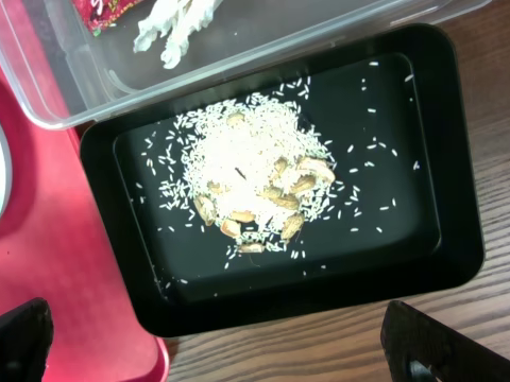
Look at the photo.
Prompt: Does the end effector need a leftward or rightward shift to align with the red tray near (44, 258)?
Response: Left.

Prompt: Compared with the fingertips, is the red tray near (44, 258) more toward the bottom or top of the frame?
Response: Top.

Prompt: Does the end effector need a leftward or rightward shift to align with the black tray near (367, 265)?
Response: Right.

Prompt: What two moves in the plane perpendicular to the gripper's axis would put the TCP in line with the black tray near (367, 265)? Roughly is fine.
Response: Right by 13 cm and down by 11 cm.

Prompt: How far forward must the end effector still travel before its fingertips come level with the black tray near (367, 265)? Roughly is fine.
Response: 17 cm.

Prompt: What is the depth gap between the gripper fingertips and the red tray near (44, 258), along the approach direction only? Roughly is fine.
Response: 20 cm.

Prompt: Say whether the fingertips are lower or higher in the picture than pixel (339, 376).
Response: Higher.

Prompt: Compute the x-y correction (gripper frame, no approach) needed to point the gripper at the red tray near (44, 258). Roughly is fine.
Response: Left by 17 cm and down by 13 cm.

